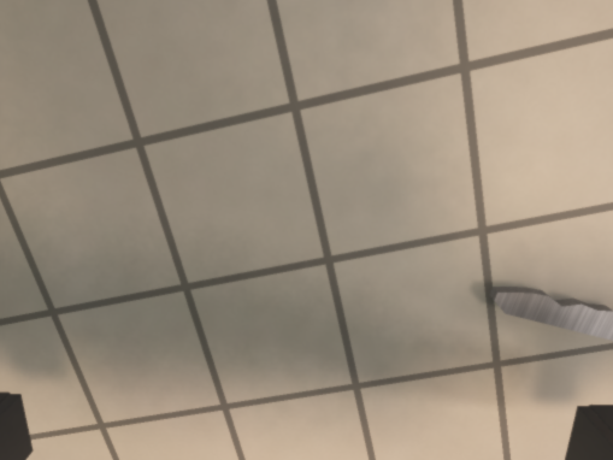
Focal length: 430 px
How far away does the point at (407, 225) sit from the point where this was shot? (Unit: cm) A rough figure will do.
~8cm.
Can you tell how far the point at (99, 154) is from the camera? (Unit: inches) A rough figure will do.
~3in.
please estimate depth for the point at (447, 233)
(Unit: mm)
~83mm.
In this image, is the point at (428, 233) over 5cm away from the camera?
Yes.
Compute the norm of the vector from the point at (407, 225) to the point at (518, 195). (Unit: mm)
~21mm.
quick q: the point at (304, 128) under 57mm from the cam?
No.
